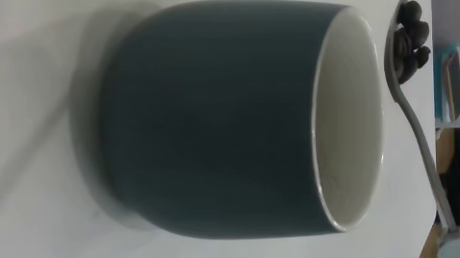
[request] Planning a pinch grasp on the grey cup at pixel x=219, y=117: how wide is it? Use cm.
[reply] 11.7
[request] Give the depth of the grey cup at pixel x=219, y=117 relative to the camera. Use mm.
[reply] 194
